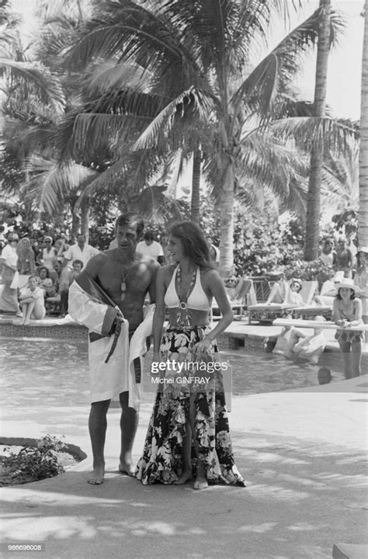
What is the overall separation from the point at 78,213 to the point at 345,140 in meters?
16.1

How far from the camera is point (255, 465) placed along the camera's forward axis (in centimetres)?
533

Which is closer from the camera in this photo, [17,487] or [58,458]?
[17,487]

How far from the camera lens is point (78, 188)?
2767 centimetres

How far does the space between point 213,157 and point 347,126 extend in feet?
15.2

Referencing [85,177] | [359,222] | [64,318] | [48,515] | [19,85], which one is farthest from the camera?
[85,177]

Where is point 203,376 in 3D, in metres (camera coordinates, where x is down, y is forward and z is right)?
(0.56, 4.89, 0.11)

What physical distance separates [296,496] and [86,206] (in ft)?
76.9

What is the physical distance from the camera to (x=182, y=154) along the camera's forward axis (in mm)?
23172

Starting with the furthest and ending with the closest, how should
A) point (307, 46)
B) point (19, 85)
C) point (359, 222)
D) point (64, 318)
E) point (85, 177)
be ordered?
point (85, 177) → point (19, 85) → point (307, 46) → point (64, 318) → point (359, 222)

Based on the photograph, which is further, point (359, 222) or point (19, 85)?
point (19, 85)

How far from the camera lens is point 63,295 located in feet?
55.8

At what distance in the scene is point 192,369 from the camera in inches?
193

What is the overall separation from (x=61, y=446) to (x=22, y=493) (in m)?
1.05

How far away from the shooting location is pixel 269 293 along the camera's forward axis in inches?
787

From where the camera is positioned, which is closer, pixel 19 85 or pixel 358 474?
pixel 358 474

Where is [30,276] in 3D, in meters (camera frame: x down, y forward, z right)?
(-0.07, 17.69, -3.20)

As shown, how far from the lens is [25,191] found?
95.9ft

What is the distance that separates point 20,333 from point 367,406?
941 centimetres

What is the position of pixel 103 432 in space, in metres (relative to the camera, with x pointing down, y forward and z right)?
(0.91, 5.07, -0.48)

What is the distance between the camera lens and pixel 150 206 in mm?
24094

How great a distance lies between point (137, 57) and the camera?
17.8m

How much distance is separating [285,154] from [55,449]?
655 inches
